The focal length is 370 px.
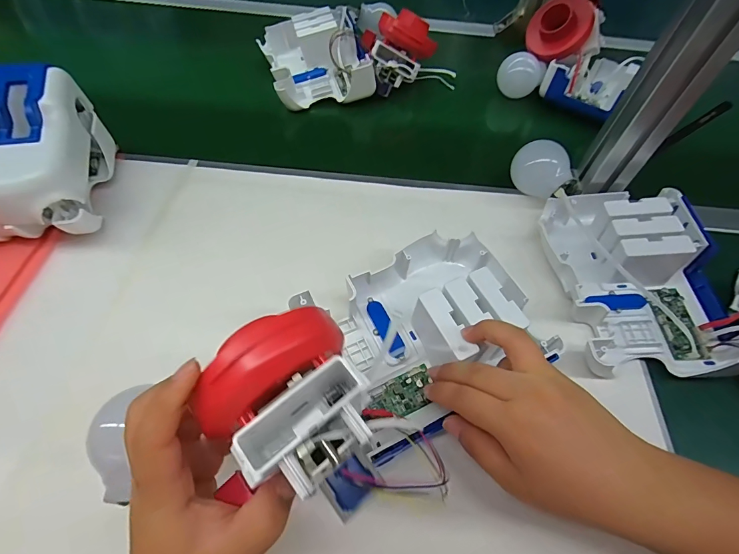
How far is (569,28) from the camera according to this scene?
19.95 inches

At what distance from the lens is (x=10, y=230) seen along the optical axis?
0.342m

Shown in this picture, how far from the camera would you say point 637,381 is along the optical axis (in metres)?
0.315

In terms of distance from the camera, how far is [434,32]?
0.766 m

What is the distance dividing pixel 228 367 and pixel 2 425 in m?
0.260

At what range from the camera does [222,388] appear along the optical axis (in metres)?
0.174

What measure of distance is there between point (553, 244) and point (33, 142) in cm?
51.1

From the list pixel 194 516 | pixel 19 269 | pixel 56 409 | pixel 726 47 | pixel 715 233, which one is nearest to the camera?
pixel 194 516

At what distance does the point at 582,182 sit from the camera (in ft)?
1.294

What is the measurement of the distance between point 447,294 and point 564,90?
42.6cm

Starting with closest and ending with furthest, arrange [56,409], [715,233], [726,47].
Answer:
[726,47], [56,409], [715,233]

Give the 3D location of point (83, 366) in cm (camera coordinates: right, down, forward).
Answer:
(-25.2, 7.9, 34.1)

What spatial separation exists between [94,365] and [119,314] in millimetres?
49

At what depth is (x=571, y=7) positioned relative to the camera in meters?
0.493

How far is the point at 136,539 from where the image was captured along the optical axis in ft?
0.606

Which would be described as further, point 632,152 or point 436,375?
point 632,152

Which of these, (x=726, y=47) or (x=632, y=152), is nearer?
(x=726, y=47)

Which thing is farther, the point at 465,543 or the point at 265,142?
the point at 265,142

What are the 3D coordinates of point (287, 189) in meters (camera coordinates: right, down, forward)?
(-0.096, -0.104, 0.440)

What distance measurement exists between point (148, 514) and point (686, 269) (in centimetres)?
46.9

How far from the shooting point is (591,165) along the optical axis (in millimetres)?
386

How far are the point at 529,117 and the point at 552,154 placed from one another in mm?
230

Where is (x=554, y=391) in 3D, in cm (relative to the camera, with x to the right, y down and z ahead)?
(11.0, 6.8, 21.9)
